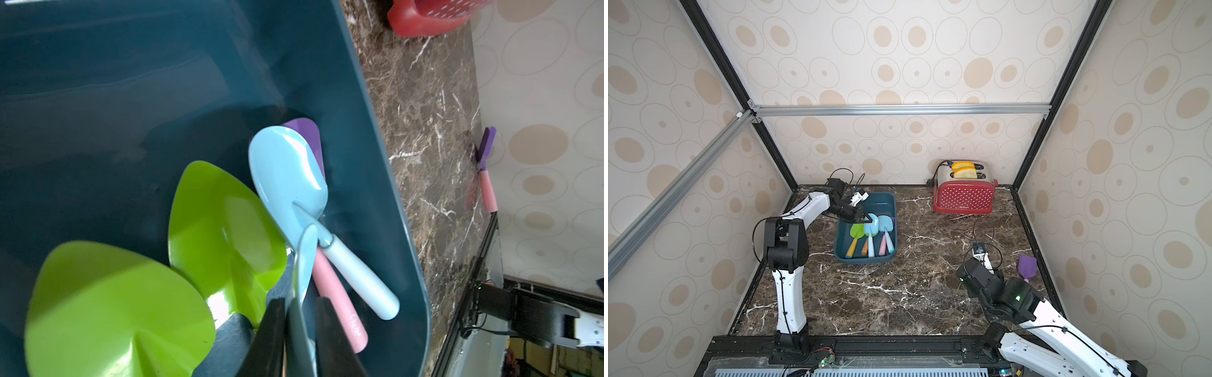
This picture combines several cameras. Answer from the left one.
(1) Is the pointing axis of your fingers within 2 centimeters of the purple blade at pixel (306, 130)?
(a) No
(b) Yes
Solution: (a)
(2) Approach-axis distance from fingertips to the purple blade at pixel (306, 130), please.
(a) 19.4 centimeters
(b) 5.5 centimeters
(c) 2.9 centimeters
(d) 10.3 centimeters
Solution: (d)
